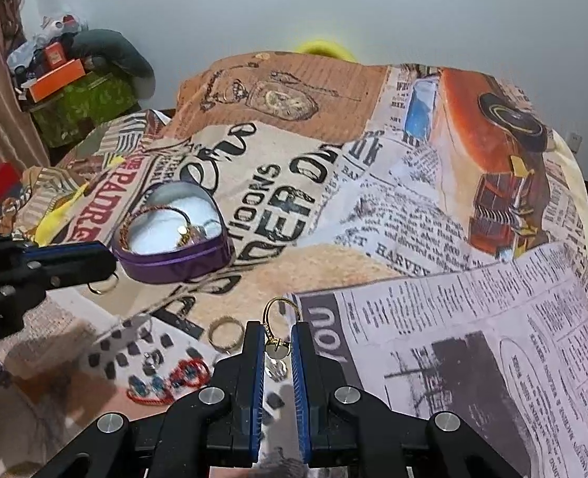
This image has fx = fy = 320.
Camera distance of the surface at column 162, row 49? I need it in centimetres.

134.9

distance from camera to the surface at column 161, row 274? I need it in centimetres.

24.9

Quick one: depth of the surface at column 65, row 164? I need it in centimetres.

94.9

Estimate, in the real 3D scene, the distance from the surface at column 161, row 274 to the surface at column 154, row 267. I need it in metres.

0.009

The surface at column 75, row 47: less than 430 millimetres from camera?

nope

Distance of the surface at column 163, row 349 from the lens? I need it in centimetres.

17.4

